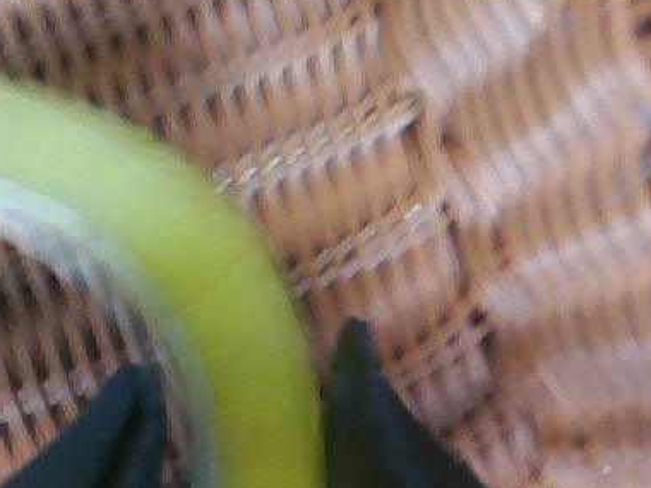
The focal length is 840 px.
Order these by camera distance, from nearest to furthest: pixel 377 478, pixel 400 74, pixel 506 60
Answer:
pixel 377 478 < pixel 506 60 < pixel 400 74

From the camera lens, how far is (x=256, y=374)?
0.116m

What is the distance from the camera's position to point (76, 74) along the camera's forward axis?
0.546 ft

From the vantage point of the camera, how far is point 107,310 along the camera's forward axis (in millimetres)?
166

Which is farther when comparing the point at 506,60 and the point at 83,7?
the point at 83,7

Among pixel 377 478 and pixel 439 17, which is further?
pixel 439 17

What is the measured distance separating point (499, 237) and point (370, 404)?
61mm

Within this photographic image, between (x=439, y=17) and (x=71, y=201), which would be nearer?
(x=71, y=201)

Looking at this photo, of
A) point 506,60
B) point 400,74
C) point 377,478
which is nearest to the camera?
point 377,478

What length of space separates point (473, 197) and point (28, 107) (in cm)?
8.3

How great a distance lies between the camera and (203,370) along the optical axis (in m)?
0.114

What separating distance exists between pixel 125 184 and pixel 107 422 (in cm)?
3.3

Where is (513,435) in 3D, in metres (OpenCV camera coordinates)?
(0.037, 0.038, 0.169)

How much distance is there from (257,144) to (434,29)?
4.1 centimetres

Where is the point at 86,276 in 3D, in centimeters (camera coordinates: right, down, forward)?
(-4.8, 0.7, 16.6)

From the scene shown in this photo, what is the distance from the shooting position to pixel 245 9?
168 mm

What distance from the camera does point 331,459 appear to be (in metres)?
0.121

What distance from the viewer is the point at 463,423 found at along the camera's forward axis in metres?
0.169

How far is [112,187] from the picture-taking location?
11.3cm

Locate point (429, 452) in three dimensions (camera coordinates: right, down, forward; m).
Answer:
(0.012, 0.024, 0.097)

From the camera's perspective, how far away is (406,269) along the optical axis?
16.8cm

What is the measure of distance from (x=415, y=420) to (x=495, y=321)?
65 mm

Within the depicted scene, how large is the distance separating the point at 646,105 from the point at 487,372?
0.065m
